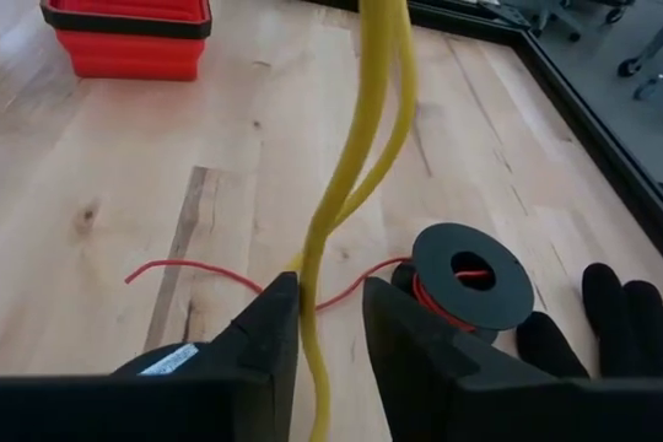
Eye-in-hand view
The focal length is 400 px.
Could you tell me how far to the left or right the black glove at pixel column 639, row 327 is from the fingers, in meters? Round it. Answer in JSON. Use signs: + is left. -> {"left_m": -0.19}
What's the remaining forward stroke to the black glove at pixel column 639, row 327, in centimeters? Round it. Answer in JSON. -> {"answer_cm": 10}
